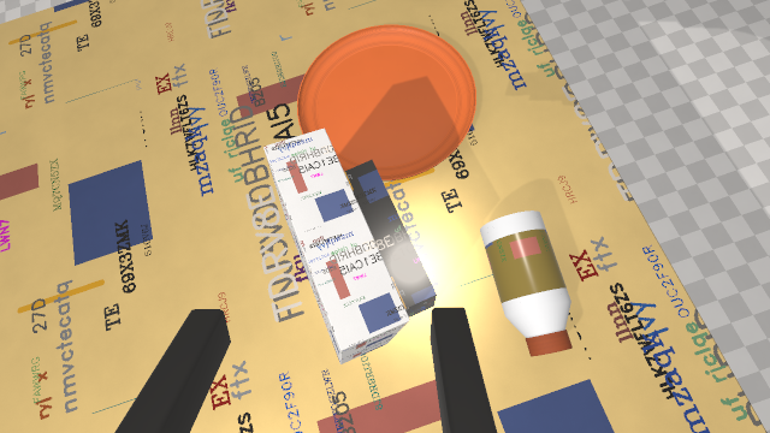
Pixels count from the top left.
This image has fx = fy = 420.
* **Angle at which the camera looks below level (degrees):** 71°
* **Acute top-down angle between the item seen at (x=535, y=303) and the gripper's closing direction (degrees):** 79°
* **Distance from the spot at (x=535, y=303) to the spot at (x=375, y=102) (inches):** 9 in
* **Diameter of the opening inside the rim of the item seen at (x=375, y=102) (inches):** 7 in
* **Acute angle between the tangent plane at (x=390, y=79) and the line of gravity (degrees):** 90°
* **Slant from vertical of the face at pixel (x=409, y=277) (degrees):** 90°
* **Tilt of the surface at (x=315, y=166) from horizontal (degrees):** 12°
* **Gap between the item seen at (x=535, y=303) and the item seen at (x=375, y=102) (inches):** 3 in
